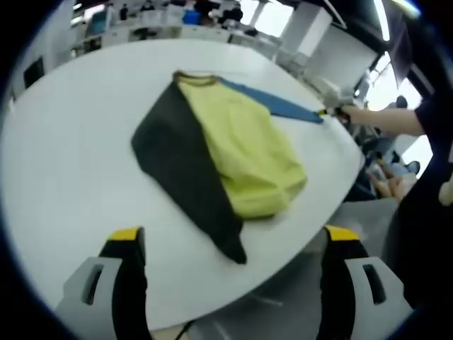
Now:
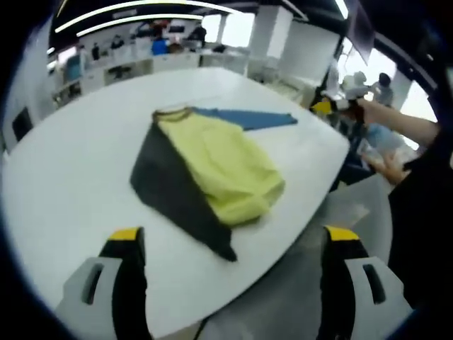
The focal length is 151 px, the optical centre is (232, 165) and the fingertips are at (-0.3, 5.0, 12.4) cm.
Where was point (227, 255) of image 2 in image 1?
[234, 251]
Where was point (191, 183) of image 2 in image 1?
[207, 157]
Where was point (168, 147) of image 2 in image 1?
[186, 111]
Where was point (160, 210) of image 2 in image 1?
[162, 182]
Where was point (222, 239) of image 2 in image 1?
[231, 231]
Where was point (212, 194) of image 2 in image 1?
[229, 175]
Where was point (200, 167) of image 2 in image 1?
[220, 141]
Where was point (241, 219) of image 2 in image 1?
[256, 212]
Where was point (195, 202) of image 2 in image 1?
[207, 180]
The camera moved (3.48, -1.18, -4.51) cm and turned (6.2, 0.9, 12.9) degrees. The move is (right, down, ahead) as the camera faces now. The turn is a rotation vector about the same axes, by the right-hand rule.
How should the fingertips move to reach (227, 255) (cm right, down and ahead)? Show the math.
Same point in image 1: (234, 251)
Lens distortion: too large to triangulate
Estimated depth ≈ 19.6 cm
Right of the camera ≈ -0.8 cm
Down from the camera ≈ 13.3 cm
From the fingertips = (right, down, depth) - fingertips = (-0.8, 13.3, 19.6) - (-0.3, 5.0, 12.4) = (-0.5, 8.3, 7.2) cm
Between the fingers? no
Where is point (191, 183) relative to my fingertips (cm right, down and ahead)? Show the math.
Same point in image 1: (207, 157)
Lens distortion: too large to triangulate
Estimated depth ≈ 27.9 cm
Right of the camera ≈ -7.8 cm
Down from the camera ≈ 3.3 cm
From the fingertips = (right, down, depth) - fingertips = (-7.8, 3.3, 27.9) - (-0.3, 5.0, 12.4) = (-7.5, -1.7, 15.5) cm
Between the fingers? no
